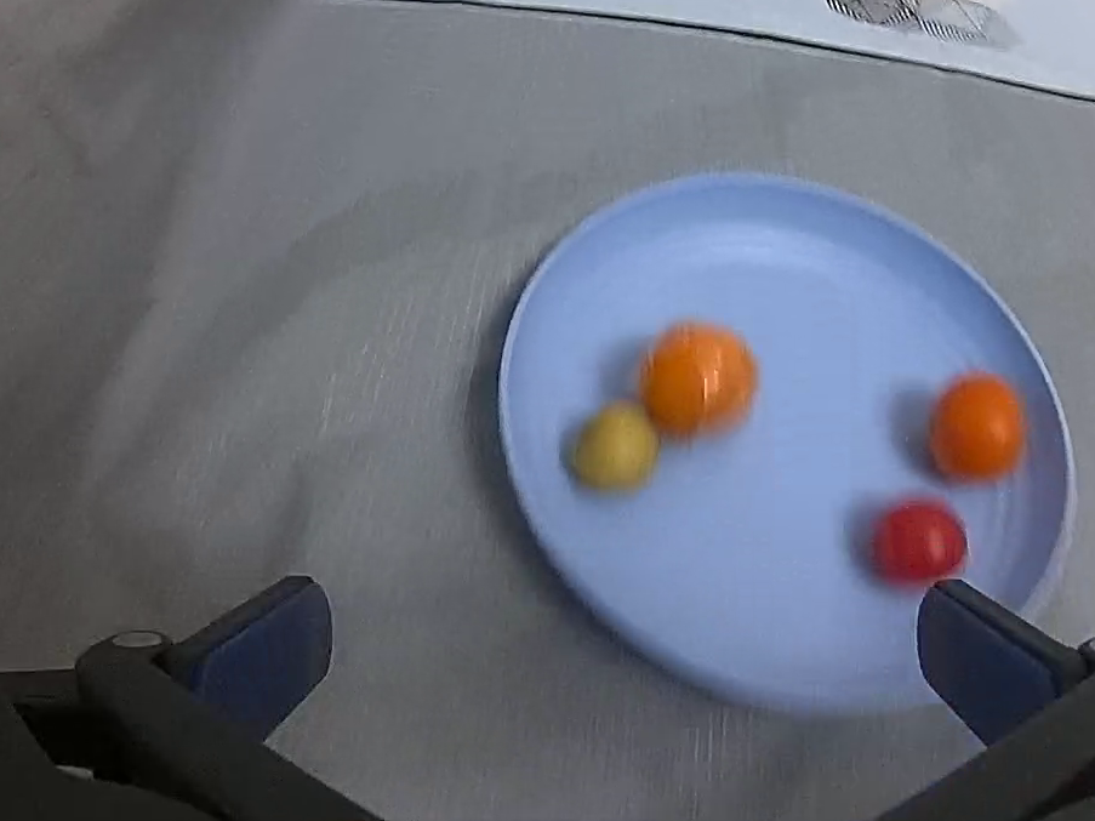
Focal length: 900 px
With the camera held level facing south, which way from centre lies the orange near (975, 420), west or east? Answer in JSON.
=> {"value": "west"}
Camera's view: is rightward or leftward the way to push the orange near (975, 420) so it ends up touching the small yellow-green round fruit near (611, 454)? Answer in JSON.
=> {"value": "leftward"}
